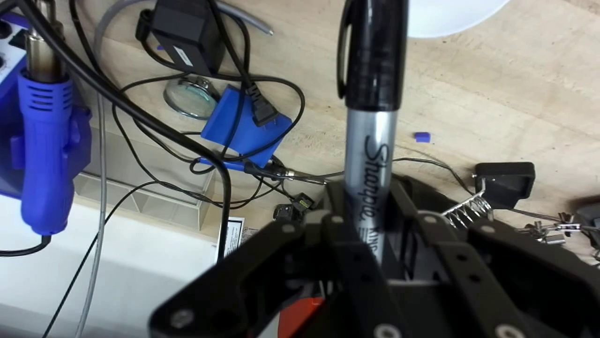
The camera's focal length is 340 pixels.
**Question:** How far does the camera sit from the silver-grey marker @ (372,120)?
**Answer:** ~0.140 m

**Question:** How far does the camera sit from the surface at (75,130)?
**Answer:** ~0.319 m

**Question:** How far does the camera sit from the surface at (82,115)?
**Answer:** ~0.329 m

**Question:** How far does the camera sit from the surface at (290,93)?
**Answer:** ~0.342 m

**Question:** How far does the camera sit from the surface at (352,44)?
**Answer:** ~0.136 m

